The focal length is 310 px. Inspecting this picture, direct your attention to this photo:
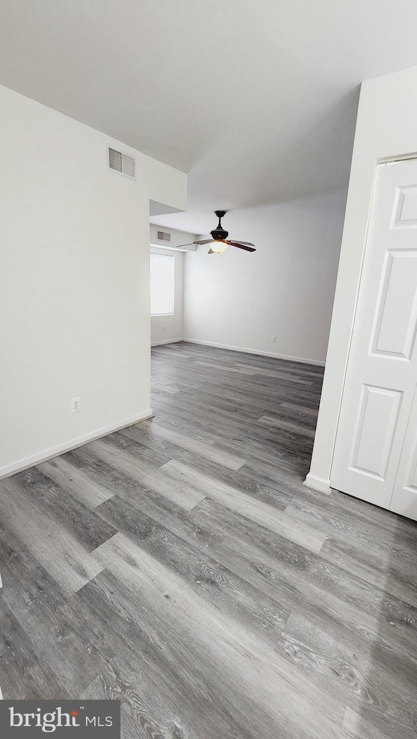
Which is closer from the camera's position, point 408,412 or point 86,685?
point 86,685

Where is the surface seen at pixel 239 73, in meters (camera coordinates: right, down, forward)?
(0.17, -1.59, 1.67)

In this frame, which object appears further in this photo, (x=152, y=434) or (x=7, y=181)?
(x=152, y=434)

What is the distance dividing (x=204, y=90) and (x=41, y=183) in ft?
3.91

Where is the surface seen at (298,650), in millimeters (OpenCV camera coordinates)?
(351, 1102, 1227)

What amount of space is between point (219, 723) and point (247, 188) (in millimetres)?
4134

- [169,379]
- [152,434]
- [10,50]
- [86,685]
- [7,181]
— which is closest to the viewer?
[86,685]

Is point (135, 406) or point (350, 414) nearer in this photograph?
point (350, 414)

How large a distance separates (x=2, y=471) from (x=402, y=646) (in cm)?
246

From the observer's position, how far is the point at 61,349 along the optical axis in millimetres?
2404

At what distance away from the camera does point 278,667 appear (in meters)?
1.17

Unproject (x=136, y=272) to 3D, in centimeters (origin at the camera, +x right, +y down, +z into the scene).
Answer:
(-66, -88, 286)

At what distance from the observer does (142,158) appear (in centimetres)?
268

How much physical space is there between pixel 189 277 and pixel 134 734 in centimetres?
720

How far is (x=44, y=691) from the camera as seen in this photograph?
42.2 inches

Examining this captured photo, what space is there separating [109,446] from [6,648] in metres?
1.54

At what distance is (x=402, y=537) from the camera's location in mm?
1819

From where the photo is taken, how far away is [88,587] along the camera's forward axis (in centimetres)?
145

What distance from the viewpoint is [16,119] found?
1.92 metres

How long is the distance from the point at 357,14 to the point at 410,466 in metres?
2.24

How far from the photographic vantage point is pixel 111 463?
95.7 inches

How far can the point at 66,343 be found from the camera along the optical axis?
243cm

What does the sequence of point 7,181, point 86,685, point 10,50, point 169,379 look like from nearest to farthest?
point 86,685, point 10,50, point 7,181, point 169,379
